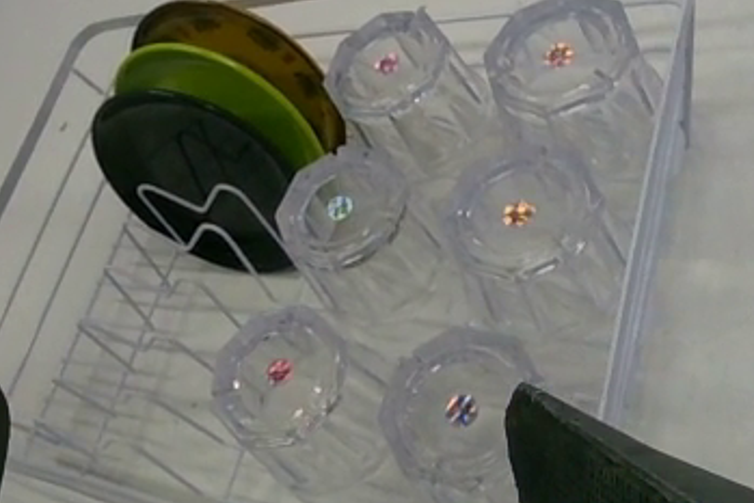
(1) need to line the fingers up with the yellow plate @ column 214, row 26, which way, left or right?
Solution: Left.
(2) From the wrist camera, does the black plate @ column 171, row 141 show up left or right of the gripper?
Solution: Left.
(3) Are my finger tips less than 40 cm off from the green plate @ column 186, row 70? Return a boolean.
Solution: True
(4) If the hand keeps moving straight where it points, how far until the fingertips are level with the black plate @ column 171, row 141?
Solution: 28.2 cm.
(5) Robot self-check: advance 80 cm in gripper direction; still short of the yellow plate @ column 214, row 26? Return a boolean.
Solution: False
